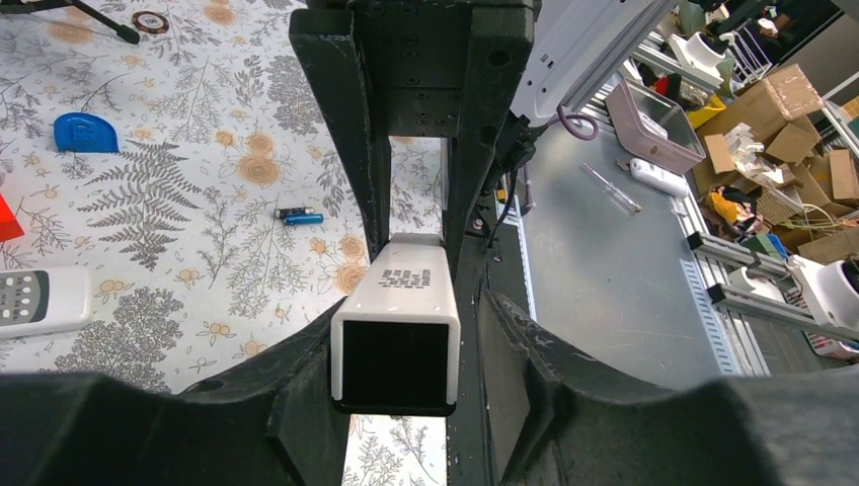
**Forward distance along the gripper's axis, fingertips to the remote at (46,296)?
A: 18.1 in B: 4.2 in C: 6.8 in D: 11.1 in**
B: 4.2 in

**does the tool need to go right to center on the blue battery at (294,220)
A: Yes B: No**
B: No

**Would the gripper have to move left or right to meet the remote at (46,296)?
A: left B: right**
A: left

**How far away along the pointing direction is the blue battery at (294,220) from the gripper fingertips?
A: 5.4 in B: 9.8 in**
B: 9.8 in

